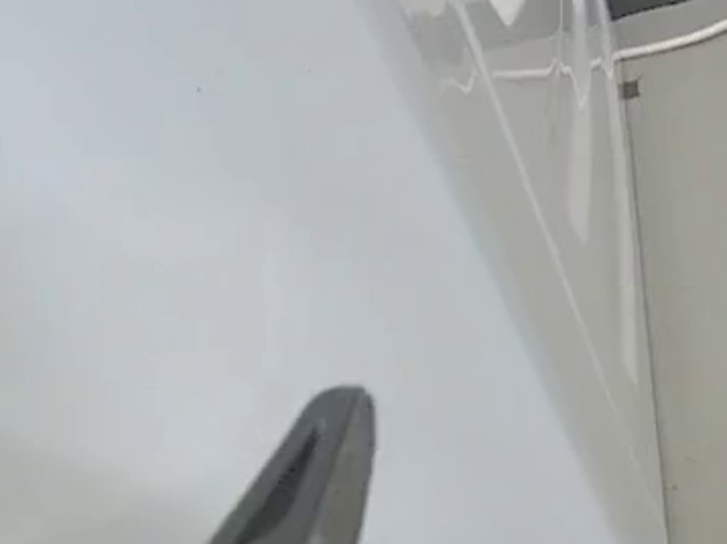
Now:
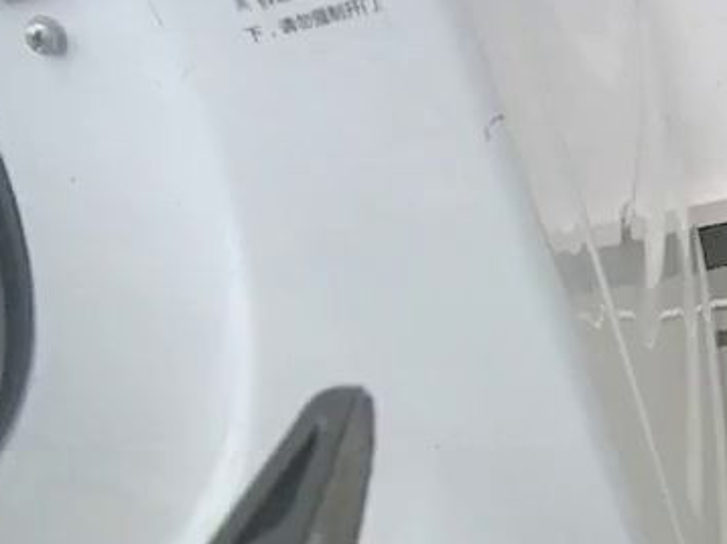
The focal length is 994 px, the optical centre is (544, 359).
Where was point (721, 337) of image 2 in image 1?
[626, 89]
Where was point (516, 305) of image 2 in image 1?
out of view
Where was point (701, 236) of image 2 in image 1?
out of view
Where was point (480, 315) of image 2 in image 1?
out of view
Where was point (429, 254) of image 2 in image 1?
out of view
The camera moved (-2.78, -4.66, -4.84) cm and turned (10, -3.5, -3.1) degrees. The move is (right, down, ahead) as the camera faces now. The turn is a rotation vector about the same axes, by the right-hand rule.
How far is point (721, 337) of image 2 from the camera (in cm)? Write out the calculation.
In image 1: (626, 89)
Lens distortion: small
Without the rotation = (626, 89) rotated by (-10, 3.5, 3.1) degrees = (694, 274)
Parallax in y = 274 - 337 = -63 px
Pixels from centre = 274 - 359 = -85 px
Depth = (focal length * move down - pixels from centre * move ahead) / parallax = (994 * (-4.66) - (-85) * (-4.84)) / (-63) = (-4632.04 - 411.4) / (-63) = -5043.44 / (-63) = 80.1 cm
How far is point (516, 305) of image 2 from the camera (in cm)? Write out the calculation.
In image 1: out of view, so can't triangulate
Depth by eye ≈ 23.9 cm
